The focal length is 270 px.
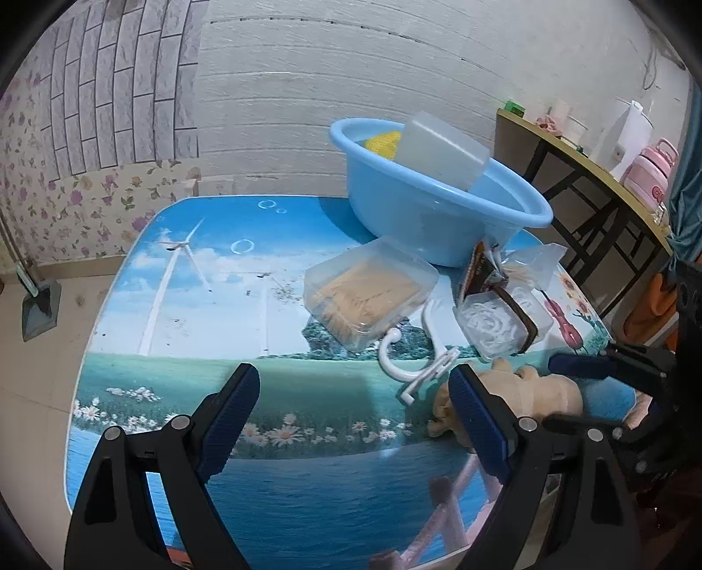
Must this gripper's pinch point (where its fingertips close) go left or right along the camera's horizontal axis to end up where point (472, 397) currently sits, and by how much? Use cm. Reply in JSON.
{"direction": "right", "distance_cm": 4.3}

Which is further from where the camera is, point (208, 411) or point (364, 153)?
point (364, 153)

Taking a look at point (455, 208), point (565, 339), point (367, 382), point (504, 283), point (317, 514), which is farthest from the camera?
point (565, 339)

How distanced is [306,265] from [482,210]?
14.4cm

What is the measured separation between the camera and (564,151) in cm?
44.5

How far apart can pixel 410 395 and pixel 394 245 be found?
4.64 inches

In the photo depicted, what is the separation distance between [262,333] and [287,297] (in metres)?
0.036

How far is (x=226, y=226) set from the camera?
0.242 meters

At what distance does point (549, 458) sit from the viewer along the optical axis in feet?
0.159

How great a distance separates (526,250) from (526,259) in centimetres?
1.2

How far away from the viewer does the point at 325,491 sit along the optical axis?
0.110 metres

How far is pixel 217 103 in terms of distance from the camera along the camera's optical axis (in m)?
0.498

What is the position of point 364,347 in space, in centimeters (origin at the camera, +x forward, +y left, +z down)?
(17.4, -0.8, 3.6)

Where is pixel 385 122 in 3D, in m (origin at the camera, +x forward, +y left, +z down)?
(0.310, -0.046, -0.231)

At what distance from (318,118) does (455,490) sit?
0.769m

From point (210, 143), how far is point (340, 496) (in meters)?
0.789

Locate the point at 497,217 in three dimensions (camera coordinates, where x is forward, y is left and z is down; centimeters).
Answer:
(16.2, -10.1, -5.3)

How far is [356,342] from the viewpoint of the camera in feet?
0.559

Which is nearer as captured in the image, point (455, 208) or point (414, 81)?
point (455, 208)

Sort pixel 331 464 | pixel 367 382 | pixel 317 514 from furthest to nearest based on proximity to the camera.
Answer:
pixel 367 382 > pixel 331 464 > pixel 317 514

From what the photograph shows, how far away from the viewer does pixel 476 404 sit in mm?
81

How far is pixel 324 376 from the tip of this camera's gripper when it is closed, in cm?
3.5

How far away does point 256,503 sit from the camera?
98 millimetres

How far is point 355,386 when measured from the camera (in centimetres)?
15.6

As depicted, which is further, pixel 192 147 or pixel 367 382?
pixel 192 147

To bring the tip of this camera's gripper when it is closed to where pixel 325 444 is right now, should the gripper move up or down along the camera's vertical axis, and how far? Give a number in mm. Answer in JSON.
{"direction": "down", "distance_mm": 47}

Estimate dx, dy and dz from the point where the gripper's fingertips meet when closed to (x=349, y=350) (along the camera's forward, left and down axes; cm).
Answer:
(4.2, 0.2, 0.2)
